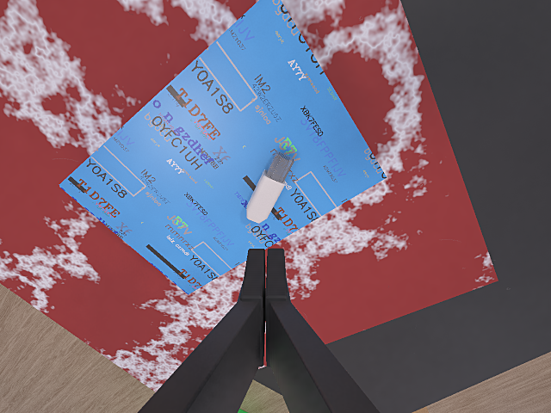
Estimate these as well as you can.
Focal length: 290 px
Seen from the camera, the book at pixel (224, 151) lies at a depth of 18 centimeters.
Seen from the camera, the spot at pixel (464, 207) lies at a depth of 23 centimeters.
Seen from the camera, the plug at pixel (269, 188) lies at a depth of 18 centimeters.
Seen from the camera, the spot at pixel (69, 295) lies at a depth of 29 centimeters.
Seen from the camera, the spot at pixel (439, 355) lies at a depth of 32 centimeters.
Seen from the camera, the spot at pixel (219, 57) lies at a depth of 15 centimeters.
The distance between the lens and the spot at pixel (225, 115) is 17 centimeters.
